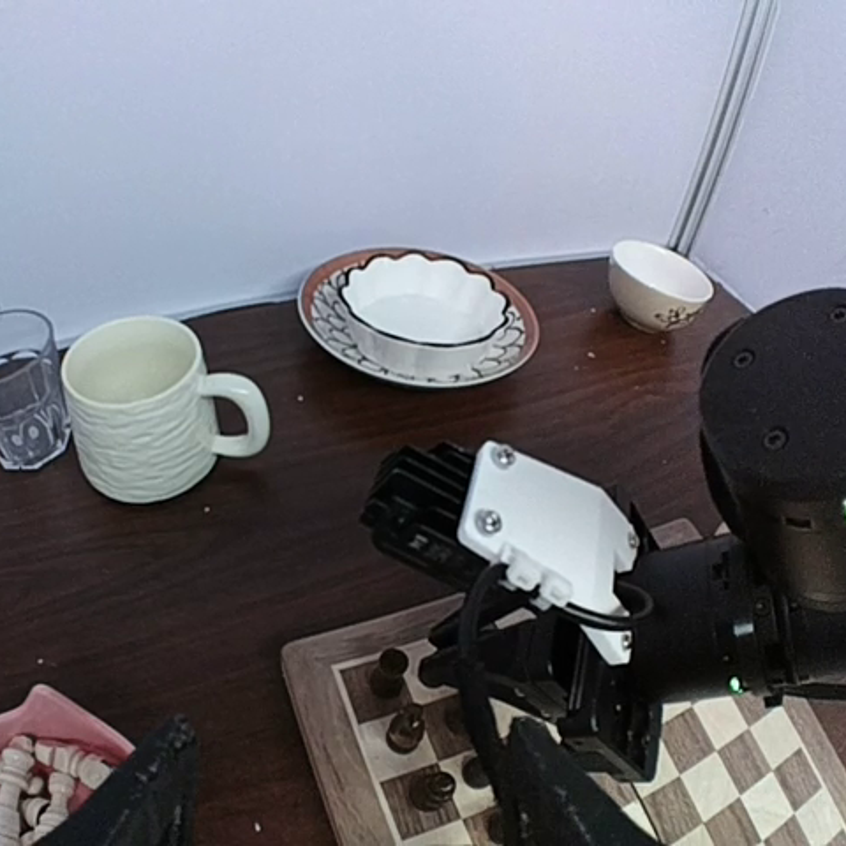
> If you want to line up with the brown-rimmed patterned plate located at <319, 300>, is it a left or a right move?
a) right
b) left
b
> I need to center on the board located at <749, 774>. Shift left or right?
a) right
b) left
a
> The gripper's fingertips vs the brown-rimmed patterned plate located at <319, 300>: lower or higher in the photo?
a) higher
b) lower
b
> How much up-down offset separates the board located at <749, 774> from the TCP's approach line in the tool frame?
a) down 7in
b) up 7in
a
